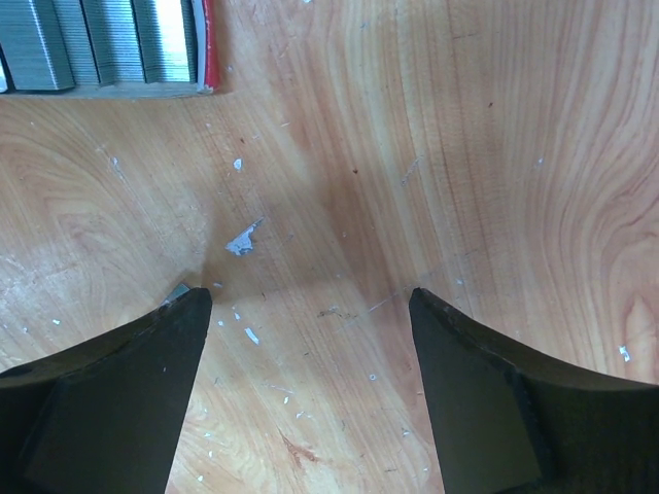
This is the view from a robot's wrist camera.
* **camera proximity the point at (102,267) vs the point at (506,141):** The point at (506,141).
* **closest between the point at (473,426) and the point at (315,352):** The point at (473,426).
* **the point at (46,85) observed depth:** 0.111 m.
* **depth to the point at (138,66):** 0.110 m.
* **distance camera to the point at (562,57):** 0.113 m.
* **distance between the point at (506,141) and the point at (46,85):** 0.135 m.
